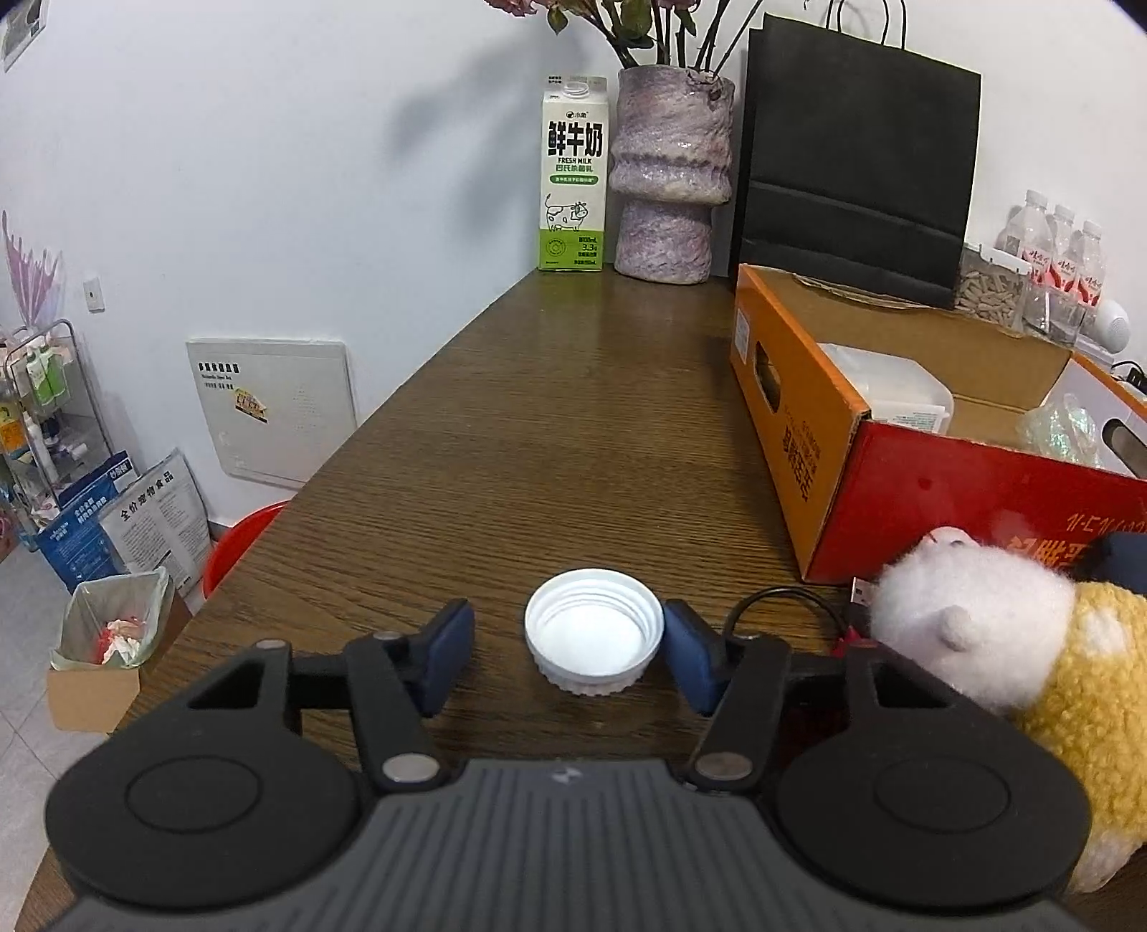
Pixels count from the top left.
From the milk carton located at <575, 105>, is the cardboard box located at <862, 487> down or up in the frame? down
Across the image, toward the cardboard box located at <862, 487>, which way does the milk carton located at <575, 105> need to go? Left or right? right
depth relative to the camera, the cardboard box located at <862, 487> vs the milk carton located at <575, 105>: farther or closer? closer
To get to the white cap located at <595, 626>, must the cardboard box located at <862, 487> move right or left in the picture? left
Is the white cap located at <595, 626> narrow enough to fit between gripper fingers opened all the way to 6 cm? yes
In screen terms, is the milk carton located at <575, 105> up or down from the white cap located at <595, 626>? up
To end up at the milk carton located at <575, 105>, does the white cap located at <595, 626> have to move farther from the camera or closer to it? farther
